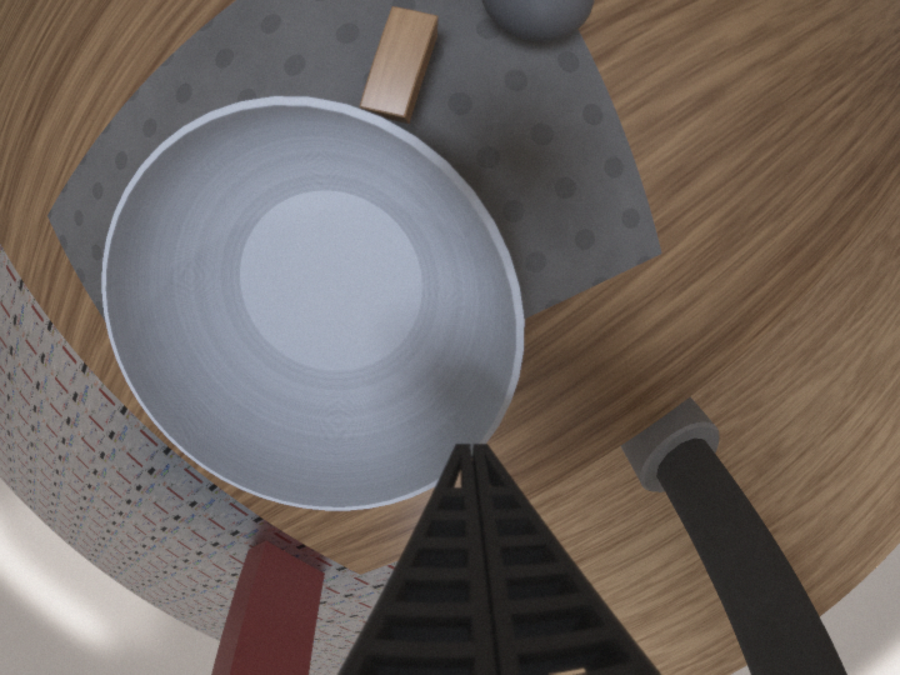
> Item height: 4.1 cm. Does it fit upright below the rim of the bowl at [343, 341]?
Yep.
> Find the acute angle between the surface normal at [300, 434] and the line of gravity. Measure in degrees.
63
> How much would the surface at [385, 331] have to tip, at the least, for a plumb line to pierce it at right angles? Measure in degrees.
0
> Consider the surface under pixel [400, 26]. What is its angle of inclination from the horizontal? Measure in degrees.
0
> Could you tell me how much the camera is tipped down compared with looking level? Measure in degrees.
63
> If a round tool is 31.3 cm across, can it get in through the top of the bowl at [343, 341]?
Nope.
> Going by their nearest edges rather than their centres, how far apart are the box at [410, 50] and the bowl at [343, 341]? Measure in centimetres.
1.3
